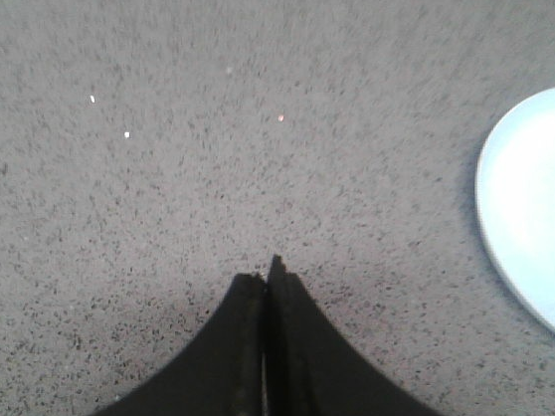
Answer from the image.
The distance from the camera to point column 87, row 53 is 14 in.
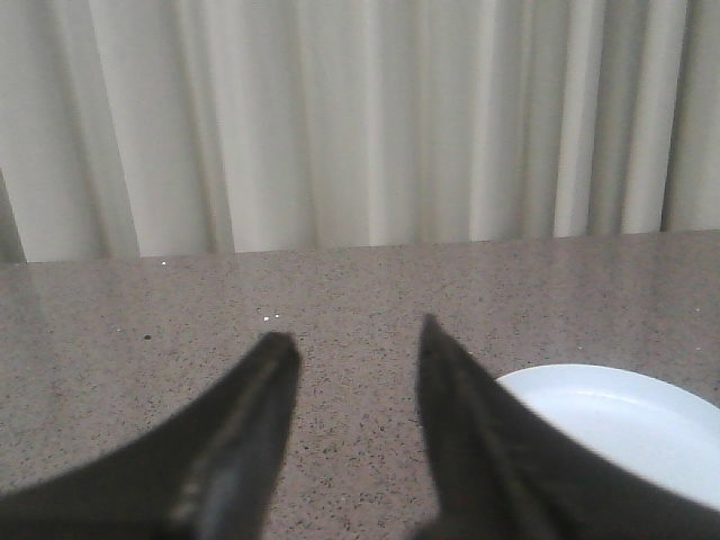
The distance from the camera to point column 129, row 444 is 3 in.
